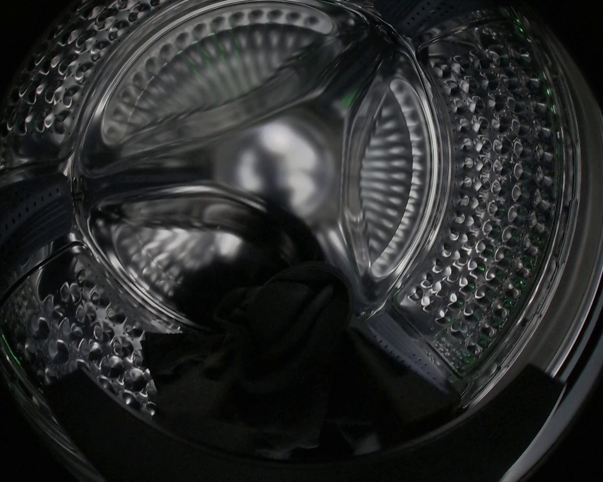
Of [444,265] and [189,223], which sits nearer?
[189,223]

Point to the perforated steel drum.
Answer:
(489, 187)

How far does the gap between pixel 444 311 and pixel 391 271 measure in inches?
4.22

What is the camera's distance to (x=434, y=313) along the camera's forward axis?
7.22 inches

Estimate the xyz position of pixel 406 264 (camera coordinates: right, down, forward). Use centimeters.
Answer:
(18.3, 4.2, 25.3)

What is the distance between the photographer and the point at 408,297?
0.765 feet

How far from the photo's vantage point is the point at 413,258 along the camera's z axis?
246 millimetres

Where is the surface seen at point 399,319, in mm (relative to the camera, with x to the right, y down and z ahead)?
(160, 130, 225)

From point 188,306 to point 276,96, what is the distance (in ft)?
0.81

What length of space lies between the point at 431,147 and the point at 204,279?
378 millimetres

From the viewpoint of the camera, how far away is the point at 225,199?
0.457 feet

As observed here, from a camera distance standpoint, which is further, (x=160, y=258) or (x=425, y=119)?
(x=425, y=119)

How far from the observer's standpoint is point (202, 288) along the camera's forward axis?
0.559 ft

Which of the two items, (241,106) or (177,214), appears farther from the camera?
(177,214)

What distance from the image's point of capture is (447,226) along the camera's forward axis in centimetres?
20.2

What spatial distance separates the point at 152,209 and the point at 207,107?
0.353 feet

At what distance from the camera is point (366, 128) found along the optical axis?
13.1 cm

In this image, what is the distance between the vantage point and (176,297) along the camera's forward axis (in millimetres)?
168
